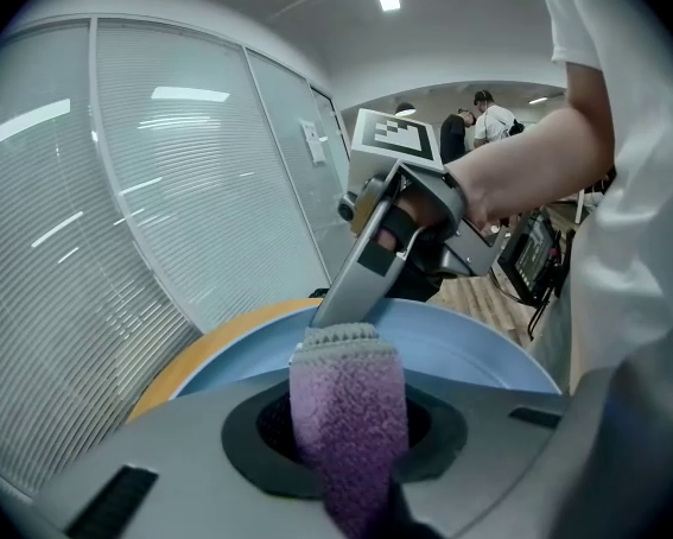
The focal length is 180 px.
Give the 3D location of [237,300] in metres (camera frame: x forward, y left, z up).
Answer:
(0.845, 0.506, -0.160)

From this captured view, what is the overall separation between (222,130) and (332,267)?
1443mm

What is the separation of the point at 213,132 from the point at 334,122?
7.633 ft

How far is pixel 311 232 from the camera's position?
151.4 centimetres

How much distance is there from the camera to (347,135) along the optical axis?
2.64 meters

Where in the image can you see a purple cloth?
[350, 430]

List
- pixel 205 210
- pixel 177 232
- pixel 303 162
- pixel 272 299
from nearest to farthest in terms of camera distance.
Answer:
pixel 177 232, pixel 205 210, pixel 272 299, pixel 303 162

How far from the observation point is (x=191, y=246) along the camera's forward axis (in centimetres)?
64.8

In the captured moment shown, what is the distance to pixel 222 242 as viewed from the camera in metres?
0.79

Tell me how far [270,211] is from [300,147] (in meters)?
0.81

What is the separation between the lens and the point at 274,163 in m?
1.14

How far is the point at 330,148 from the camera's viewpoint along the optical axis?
209.0 centimetres

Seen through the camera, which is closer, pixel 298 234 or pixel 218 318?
pixel 218 318

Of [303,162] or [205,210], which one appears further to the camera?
[303,162]

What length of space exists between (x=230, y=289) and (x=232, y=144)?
32.14 inches

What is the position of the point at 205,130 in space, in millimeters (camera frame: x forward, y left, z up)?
(665, 668, 721)

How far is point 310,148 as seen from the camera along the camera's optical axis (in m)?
1.59

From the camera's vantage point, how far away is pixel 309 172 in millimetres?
1547
